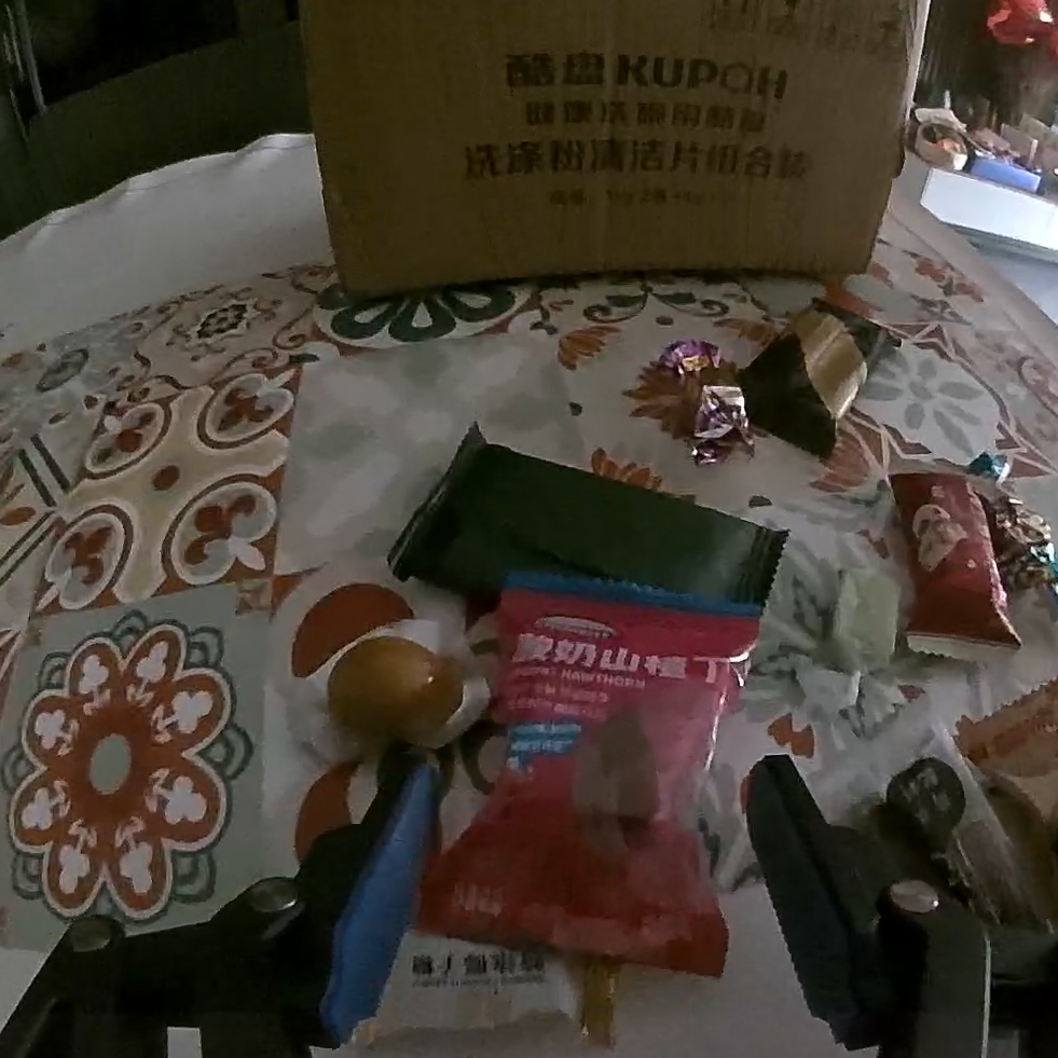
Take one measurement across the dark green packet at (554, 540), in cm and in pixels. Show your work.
Actual span ~ 8.7 cm
Edges: (426, 499), (761, 608)
Span in pixels = sqrt((761 - 426)**2 + (608 - 499)**2) = 352 px
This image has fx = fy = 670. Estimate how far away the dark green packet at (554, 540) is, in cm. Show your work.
Depth = focal length * actual span / span in pixels = 670 * 8.7 / 352 = 16.6 cm
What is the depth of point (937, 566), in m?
0.155
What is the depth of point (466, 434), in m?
0.177
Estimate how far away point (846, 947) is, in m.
0.068
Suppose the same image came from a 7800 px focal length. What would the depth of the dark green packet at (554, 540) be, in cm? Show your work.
Depth = focal length * actual span / span in pixels = 7800 * 8.7 / 352 = 192.8 cm
